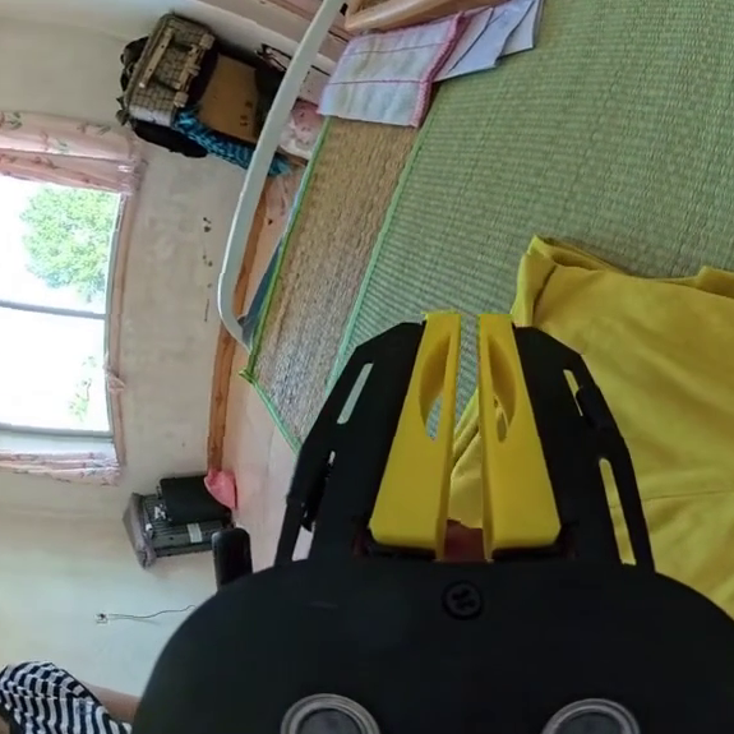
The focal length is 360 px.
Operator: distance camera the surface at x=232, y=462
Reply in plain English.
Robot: 3020 millimetres from the camera.
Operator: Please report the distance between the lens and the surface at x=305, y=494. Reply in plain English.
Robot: Roughly 76 millimetres.
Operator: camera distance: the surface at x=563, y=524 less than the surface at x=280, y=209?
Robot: yes
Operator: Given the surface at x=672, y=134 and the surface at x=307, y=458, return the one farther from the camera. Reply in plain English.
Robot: The farther one is the surface at x=672, y=134.
